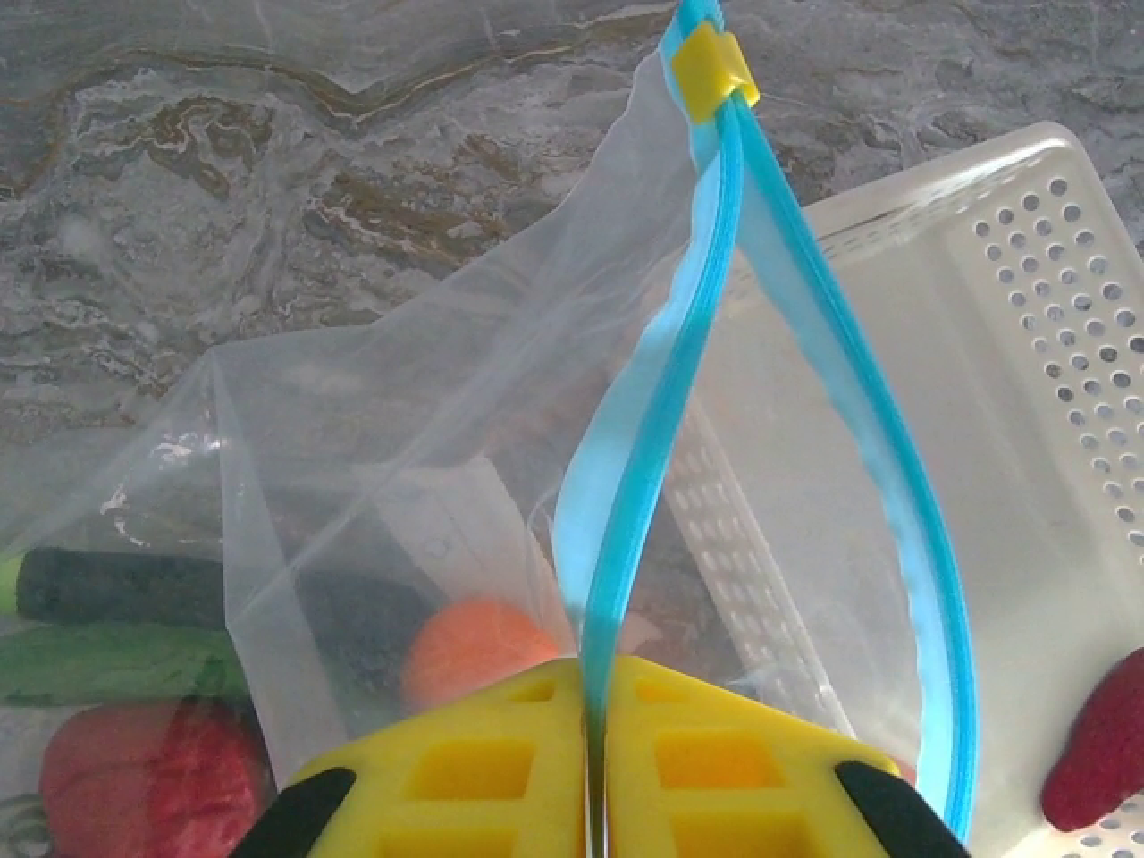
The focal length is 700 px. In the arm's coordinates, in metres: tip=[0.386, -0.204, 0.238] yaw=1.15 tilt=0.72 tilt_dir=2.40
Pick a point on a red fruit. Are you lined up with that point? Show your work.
Red fruit: pixel (1098, 773)
Going straight down, the gripper lands at: (454, 627)
Error right in the picture ≈ 0.318 m
Error up in the picture ≈ -0.074 m
Picture right, in the arm's axes = (cos(yaw), sin(yaw)) = (cos(1.15), sin(1.15)) = (0.408, 0.913)
Picture up, in the arm's axes = (-sin(yaw), cos(yaw)) = (-0.913, 0.408)
Move = error right × picture right + error up × picture up = 0.318 × (0.408, 0.913) + (-0.074) × (-0.913, 0.408) = (0.197, 0.260) m
Target = tip + move = (0.386, -0.204) + (0.197, 0.260) = (0.583, 0.056) m
Distance to move = √(0.197² + 0.260²) = 0.326 m
Lined up (within 0.02 m)? 0.326 ≥ 0.02, so no
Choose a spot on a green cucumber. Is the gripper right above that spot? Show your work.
Green cucumber: pixel (97, 662)
Going straight down, the gripper lands at: (454, 627)
Error right in the picture ≈ -0.128 m
Error up in the picture ≈ -0.011 m
Picture right, in the arm's axes = (cos(yaw), sin(yaw)) = (cos(1.15), sin(1.15)) = (0.408, 0.913)
Picture up, in the arm's axes = (-sin(yaw), cos(yaw)) = (-0.913, 0.408)
Move = error right × picture right + error up × picture up = -0.128 × (0.408, 0.913) + (-0.011) × (-0.913, 0.408) = (-0.042, -0.121) m
Target = tip + move = (0.386, -0.204) + (-0.042, -0.121) = (0.344, -0.325) m
Distance to move = √((-0.042)² + (-0.121)²) = 0.128 m
Lined up (within 0.02 m)? 0.128 ≥ 0.02, so no
